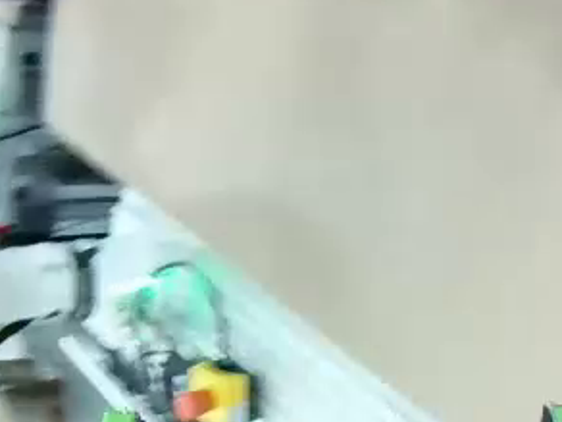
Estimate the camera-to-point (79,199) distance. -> Close to 246.3cm.
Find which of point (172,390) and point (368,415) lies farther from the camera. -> Point (172,390) is further away.
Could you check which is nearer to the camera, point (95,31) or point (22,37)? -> The closer one is point (95,31).
